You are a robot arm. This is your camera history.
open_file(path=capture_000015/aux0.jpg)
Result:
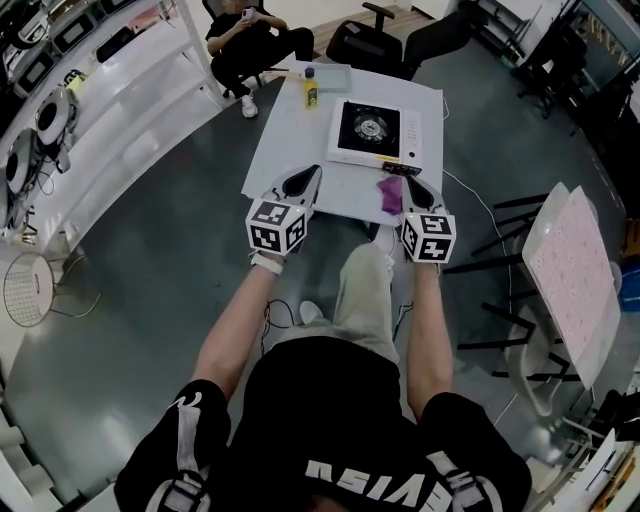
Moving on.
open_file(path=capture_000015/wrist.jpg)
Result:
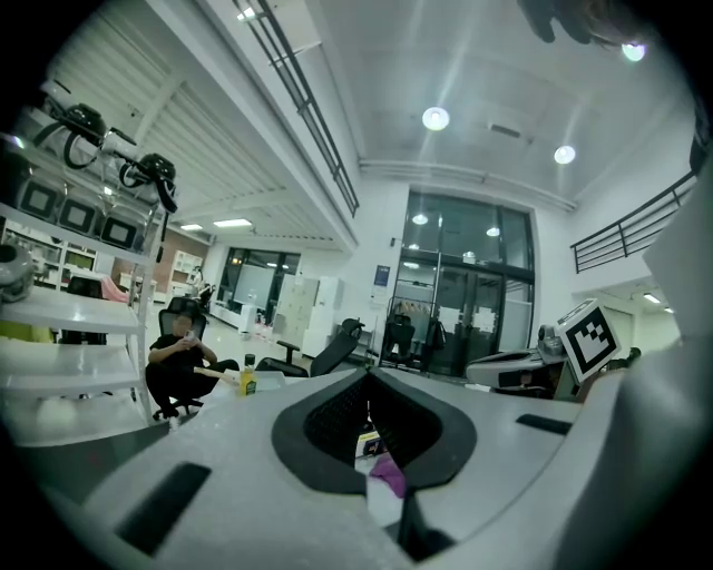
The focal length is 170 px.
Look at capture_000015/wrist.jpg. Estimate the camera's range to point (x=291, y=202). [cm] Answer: 218 cm.
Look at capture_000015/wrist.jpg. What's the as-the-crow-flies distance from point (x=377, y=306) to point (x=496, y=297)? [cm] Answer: 279 cm.
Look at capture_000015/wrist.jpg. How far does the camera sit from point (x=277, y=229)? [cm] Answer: 386 cm.
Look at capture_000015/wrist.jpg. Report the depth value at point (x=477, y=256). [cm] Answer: 356 cm.
